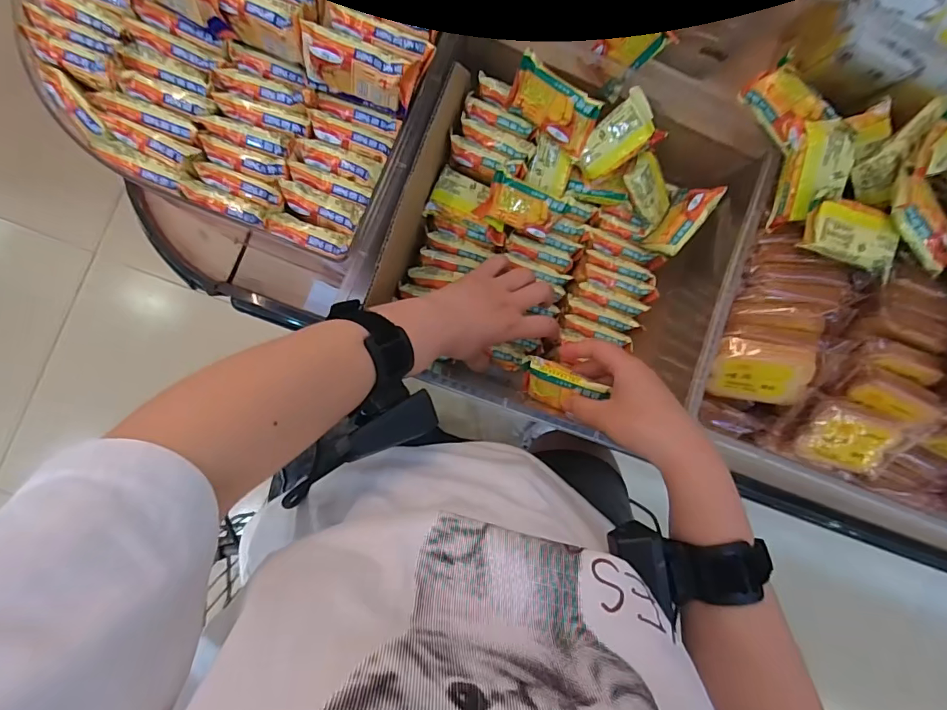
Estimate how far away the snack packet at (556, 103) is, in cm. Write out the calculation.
Endpoints: (515, 73), (593, 129)
Physical span ≈ 8.4 cm
Span in the image = √((593 − 515)² + (129 − 73)²) = 96 px
Focal length ≈ 460 px
Distance = focal length × physical span ÷ span in the image = 460 × 8.4 ÷ 96 = 40.2 cm
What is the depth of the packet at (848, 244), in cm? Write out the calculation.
Endpoints: (807, 216), (896, 250)
Physical span ≈ 7.2 cm
Span in the image = √((896 − 807)² + (250 − 216)²) = 95 px
Distance = focal length × physical span ÷ span in the image = 460 × 7.2 ÷ 95 = 34.9 cm
